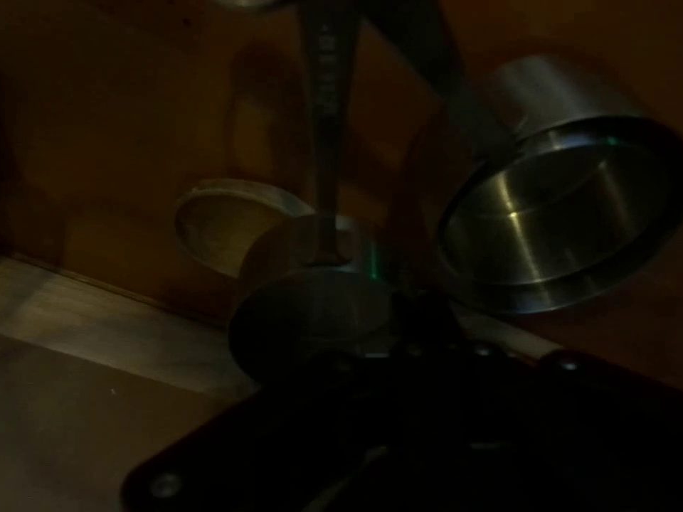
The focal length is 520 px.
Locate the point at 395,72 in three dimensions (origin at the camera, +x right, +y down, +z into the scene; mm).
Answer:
(19, -65, 185)

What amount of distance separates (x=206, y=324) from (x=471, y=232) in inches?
6.23

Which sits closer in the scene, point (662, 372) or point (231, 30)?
point (231, 30)

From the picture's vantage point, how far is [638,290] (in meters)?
0.25

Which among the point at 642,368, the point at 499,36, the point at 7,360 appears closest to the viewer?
the point at 499,36

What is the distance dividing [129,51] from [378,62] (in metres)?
0.09

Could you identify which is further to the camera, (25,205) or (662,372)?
(662,372)

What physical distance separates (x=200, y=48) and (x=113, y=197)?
0.09m

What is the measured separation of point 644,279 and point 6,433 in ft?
0.97

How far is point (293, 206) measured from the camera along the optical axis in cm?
22.5

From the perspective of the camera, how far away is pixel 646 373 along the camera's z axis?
29.8 cm

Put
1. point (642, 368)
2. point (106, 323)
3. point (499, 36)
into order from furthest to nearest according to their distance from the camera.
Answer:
1. point (642, 368)
2. point (106, 323)
3. point (499, 36)

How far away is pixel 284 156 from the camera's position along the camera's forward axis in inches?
8.36

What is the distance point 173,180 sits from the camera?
0.23 meters

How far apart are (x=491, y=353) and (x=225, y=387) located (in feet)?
0.60

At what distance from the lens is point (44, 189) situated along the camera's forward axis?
0.23 metres

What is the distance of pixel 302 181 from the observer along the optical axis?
221mm

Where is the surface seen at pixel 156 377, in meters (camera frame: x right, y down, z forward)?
(-0.095, 0.062, 0.263)

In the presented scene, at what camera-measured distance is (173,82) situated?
0.19m

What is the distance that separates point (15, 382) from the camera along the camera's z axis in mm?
235

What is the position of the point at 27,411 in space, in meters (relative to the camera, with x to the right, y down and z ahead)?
(-0.142, 0.070, 0.231)

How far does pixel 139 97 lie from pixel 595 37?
0.530 ft

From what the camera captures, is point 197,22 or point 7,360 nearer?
point 197,22
